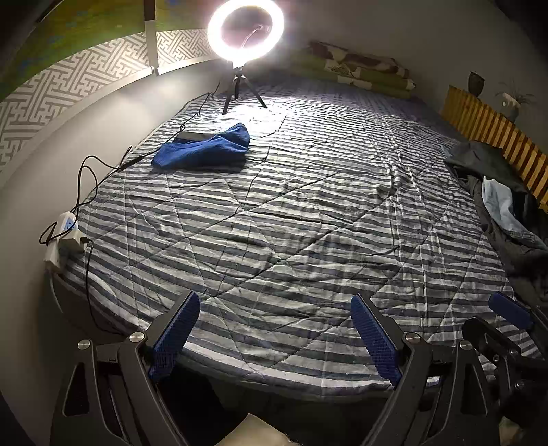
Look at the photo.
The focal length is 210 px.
In the comparison between the surface at (x=162, y=189) and the surface at (x=175, y=351), the closer to the camera is the surface at (x=175, y=351).
Comparing how far the surface at (x=400, y=207) and the surface at (x=223, y=242) are from the camera, the nearer is the surface at (x=223, y=242).
Along the optical axis, the surface at (x=303, y=124) is offset behind the surface at (x=363, y=313) by 47.4 centimeters.
The surface at (x=191, y=320) sits 9.6 centimeters from the camera.
The actual distance between the surface at (x=162, y=189) and the surface at (x=191, y=320) is close to 35.9 centimeters.
